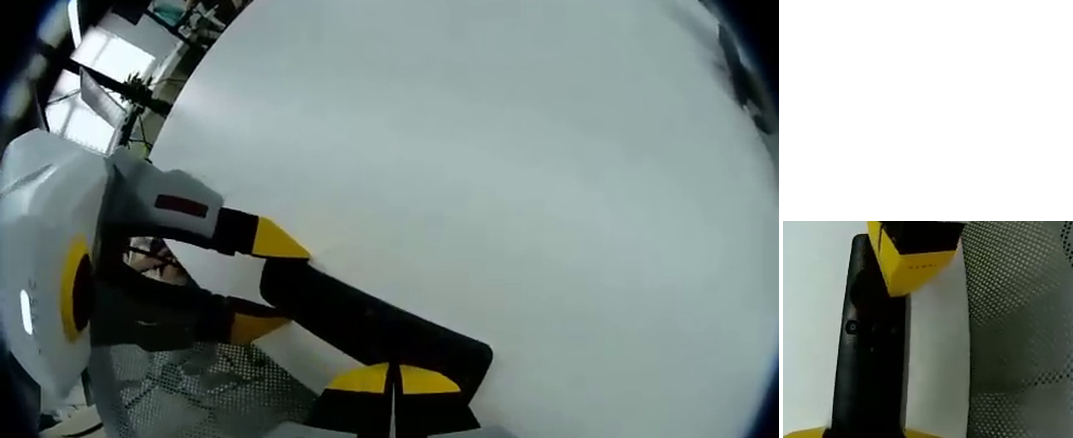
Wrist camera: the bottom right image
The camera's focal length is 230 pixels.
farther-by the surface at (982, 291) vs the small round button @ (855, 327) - 3 centimeters.
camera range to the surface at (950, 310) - 16 centimeters.
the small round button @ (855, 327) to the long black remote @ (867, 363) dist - 2 centimeters.
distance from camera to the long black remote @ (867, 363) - 12 centimeters.
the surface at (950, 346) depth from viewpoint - 15 centimeters.
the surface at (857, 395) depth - 12 centimeters.
